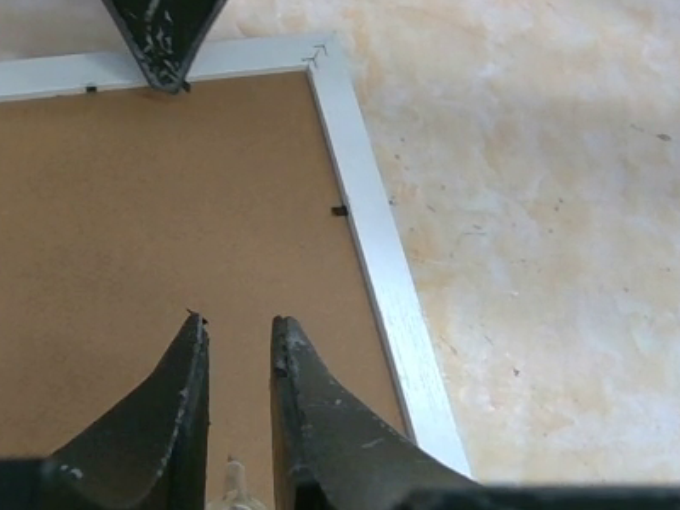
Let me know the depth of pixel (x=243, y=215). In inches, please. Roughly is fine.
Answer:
About 12 in from the camera.
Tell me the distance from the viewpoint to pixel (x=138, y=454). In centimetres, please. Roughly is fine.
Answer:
Depth: 8 cm.
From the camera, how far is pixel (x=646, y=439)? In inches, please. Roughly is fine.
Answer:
Its depth is about 13 in.
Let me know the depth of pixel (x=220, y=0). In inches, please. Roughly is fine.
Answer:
That's 11 in.
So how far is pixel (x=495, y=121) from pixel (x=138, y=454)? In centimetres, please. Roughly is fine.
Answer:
33 cm or so.
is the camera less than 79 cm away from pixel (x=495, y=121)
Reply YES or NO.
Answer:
YES
